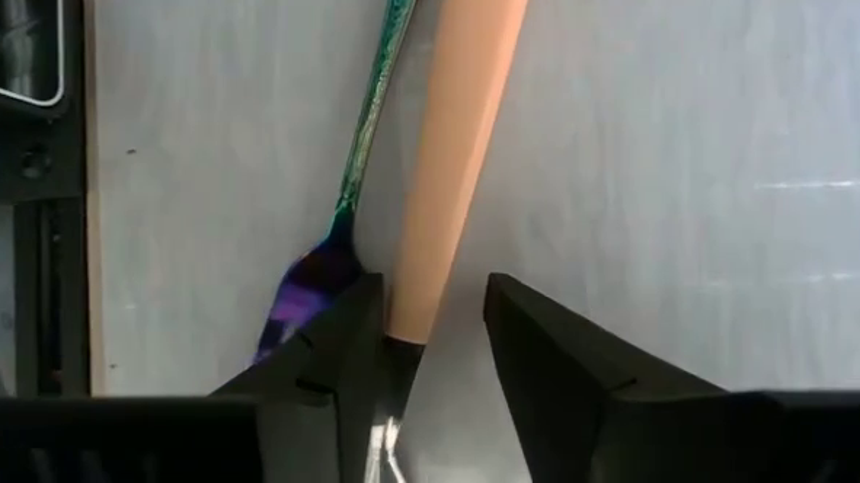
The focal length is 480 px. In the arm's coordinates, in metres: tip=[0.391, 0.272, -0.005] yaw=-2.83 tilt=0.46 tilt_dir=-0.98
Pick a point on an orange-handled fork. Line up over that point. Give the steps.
Orange-handled fork: at (456, 120)
Where the gripper would land: (447, 298)
Error right in the image ≈ 0.003 m
Error up in the image ≈ 0.035 m
Image right, in the arm's axes = (cos(yaw), sin(yaw)) = (cos(-2.83), sin(-2.83)) = (-0.952, -0.307)
Image up, in the arm's axes = (-sin(yaw), cos(yaw)) = (0.307, -0.952)
Move = error right × image right + error up × image up = 0.003 × (-0.952, -0.307) + 0.035 × (0.307, -0.952) = (0.008, -0.034) m
New position = tip + move = (0.391, 0.272) + (0.008, -0.034) = (0.399, 0.238) m
Length of the move = √(0.008² + (-0.034)²) = 0.035 m
Lined up before moving (within 0.02 m)? 0.035 ≥ 0.02, so no
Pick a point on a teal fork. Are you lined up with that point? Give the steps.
Teal fork: at (373, 120)
Where the gripper would land: (447, 298)
Error right in the image ≈ -0.014 m
Error up in the image ≈ 0.038 m
Image right, in the arm's axes = (cos(yaw), sin(yaw)) = (cos(-2.83), sin(-2.83)) = (-0.952, -0.307)
Image up, in the arm's axes = (-sin(yaw), cos(yaw)) = (0.307, -0.952)
Move = error right × image right + error up × image up = -0.014 × (-0.952, -0.307) + 0.038 × (0.307, -0.952) = (0.025, -0.032) m
New position = tip + move = (0.391, 0.272) + (0.025, -0.032) = (0.416, 0.240) m
Length of the move = √(0.025² + (-0.032)²) = 0.041 m
Lined up (within 0.02 m)? 0.041 ≥ 0.02, so no
